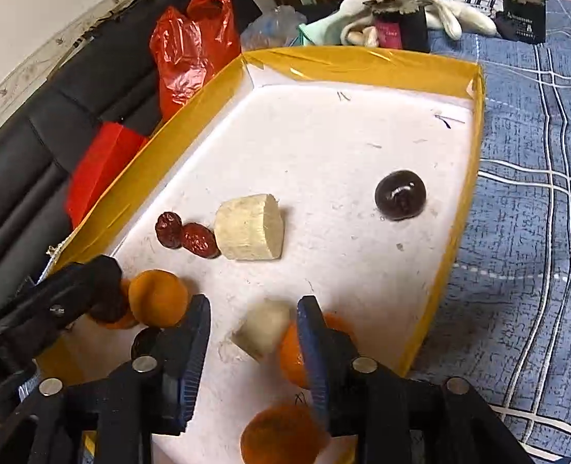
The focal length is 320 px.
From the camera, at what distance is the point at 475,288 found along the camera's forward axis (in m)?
0.14

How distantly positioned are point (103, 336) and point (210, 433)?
0.11m

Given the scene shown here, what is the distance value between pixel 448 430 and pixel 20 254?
110.7 centimetres

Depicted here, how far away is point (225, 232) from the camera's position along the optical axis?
16.7 centimetres

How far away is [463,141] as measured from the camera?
0.18 metres

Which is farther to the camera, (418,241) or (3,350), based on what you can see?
(418,241)

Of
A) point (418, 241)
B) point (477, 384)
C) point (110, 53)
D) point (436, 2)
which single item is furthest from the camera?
point (110, 53)

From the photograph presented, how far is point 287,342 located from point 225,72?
249 millimetres

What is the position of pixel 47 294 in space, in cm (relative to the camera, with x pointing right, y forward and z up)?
(-9.6, 10.1, -2.7)

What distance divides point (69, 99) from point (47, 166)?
22.8cm

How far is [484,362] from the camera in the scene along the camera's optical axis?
114 millimetres

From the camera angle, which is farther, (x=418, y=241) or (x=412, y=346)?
(x=418, y=241)

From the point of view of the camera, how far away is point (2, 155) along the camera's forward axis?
0.66 m

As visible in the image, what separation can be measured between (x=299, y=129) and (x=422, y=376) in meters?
0.20

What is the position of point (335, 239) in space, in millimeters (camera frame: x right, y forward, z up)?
(28, 178, -4)

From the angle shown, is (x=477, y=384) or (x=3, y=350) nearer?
(x=3, y=350)

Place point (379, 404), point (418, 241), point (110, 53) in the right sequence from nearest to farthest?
point (379, 404) < point (418, 241) < point (110, 53)

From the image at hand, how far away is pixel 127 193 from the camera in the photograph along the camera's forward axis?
0.750 feet

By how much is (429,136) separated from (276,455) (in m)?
0.21

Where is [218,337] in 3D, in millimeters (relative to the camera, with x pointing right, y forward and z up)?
(-36, 165, -58)

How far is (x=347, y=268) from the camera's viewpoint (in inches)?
6.52

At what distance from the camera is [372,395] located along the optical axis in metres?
0.07

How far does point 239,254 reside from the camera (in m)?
0.17
